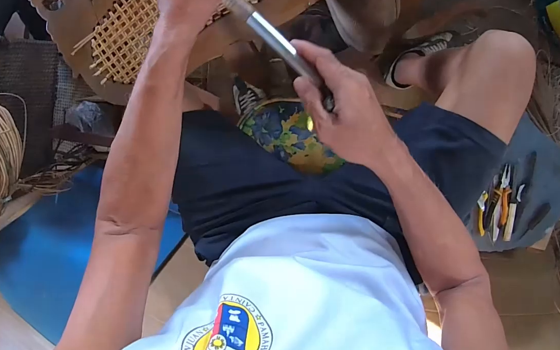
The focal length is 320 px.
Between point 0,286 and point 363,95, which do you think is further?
point 0,286

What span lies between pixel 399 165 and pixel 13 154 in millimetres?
722

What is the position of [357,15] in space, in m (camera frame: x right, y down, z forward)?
(0.139, -0.258, 0.466)

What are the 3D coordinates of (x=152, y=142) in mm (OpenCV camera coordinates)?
(-126, -32, 292)

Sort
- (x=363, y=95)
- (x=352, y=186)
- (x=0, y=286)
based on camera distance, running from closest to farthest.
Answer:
(x=363, y=95)
(x=352, y=186)
(x=0, y=286)

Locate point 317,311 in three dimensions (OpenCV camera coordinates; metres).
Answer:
(0.037, 0.119, 0.258)

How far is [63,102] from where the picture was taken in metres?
1.03

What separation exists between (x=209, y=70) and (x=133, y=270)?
767mm

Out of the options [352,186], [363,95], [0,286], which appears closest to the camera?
[363,95]

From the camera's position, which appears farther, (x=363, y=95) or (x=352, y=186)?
(x=352, y=186)

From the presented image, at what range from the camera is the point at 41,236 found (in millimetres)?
663

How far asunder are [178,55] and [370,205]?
12.93 inches

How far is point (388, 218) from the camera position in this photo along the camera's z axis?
431 millimetres

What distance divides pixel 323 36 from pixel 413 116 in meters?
0.46

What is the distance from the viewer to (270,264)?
31.0cm

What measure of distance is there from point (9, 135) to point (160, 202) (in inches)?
19.22

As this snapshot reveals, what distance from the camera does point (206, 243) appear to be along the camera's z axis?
474 millimetres

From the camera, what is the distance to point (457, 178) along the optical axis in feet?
1.23

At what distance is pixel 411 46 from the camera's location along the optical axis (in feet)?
2.29

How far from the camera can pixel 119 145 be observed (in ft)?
0.95

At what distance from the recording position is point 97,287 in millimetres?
230

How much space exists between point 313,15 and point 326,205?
23.76 inches
